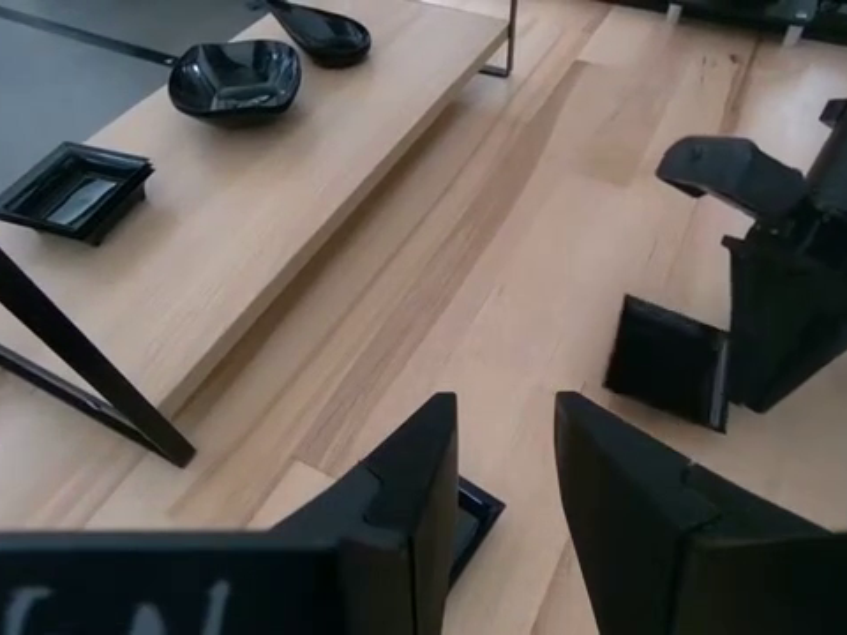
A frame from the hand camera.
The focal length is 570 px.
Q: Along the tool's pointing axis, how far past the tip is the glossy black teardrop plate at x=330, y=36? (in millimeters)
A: 366 millimeters.
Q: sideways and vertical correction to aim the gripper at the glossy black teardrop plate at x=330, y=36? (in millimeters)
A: 105 millimeters to the left, 111 millimeters up.
